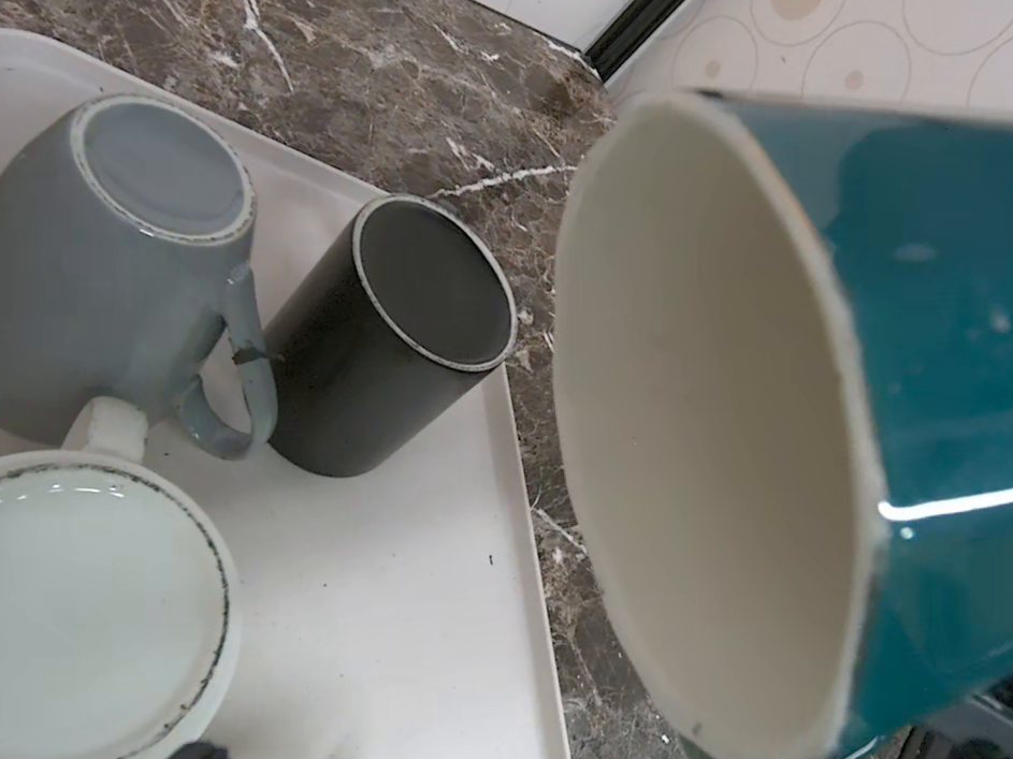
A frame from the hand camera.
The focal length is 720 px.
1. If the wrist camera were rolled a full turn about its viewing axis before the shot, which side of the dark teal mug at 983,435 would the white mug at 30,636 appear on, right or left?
left
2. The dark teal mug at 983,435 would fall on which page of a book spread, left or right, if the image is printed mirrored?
left
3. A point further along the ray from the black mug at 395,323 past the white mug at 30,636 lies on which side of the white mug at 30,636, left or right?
left
